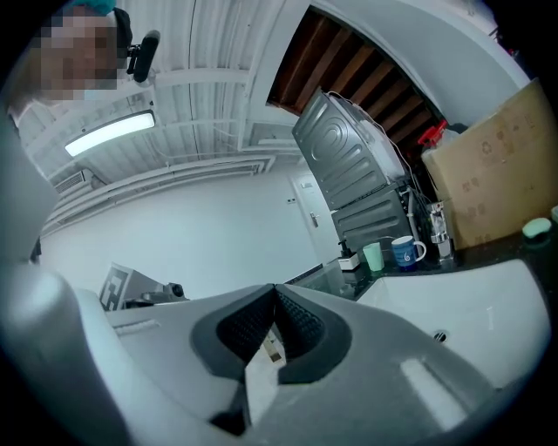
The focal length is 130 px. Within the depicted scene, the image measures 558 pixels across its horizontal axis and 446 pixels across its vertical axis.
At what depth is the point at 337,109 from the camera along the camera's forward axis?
0.651 metres

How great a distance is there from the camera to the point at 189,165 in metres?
1.647

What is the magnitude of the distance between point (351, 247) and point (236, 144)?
227.5 cm

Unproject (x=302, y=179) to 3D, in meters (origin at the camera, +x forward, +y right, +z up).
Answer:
(2.925, 0.603, 0.905)

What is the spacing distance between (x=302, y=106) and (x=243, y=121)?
76.2 centimetres

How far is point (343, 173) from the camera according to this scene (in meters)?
0.779

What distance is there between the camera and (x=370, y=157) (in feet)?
1.950

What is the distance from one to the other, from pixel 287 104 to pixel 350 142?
1.307 metres

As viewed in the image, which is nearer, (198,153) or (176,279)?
(176,279)

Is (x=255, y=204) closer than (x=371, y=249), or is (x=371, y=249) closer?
(x=371, y=249)

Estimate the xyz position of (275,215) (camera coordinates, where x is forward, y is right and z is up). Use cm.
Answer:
(240.8, -3.0, 6.6)

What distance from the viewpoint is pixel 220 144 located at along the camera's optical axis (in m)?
1.915

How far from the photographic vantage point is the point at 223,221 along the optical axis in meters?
2.055

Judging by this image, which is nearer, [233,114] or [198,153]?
[233,114]

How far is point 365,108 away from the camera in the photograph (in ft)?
3.896

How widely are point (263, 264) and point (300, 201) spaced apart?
145.0 cm

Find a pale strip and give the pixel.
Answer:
(269, 351)

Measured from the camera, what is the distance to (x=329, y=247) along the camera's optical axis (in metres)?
2.593
